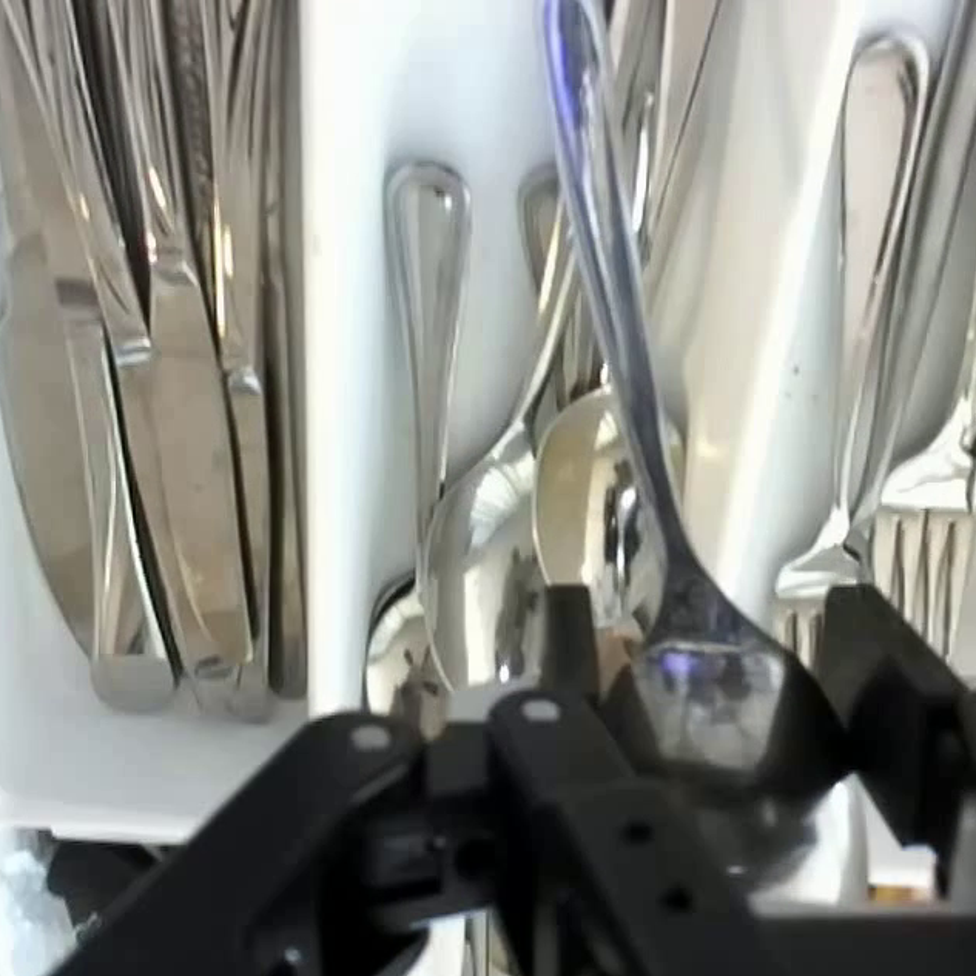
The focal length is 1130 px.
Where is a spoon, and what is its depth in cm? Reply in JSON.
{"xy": [427, 221], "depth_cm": 25.2}
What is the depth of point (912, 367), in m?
0.264
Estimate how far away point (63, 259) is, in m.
0.252
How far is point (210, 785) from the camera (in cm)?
30.3
